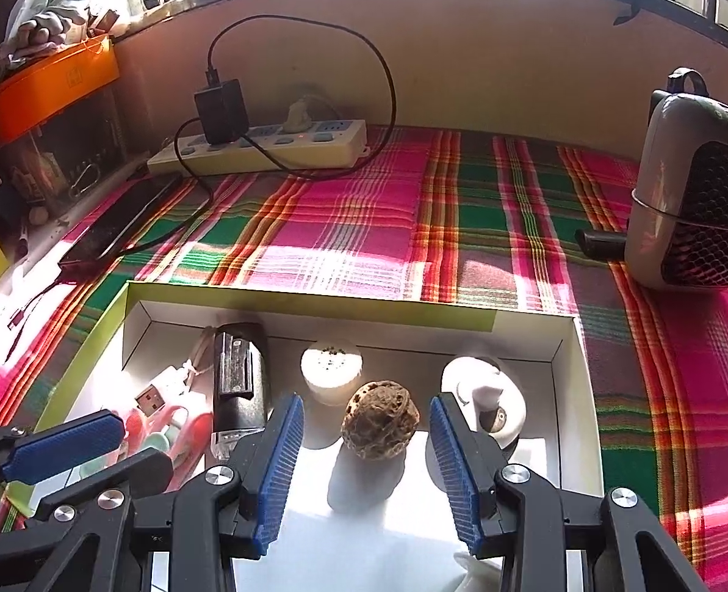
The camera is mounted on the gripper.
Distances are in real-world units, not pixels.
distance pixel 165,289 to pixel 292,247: 0.10 m
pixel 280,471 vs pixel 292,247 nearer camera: pixel 280,471
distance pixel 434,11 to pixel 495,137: 0.16 m
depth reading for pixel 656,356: 0.17 m
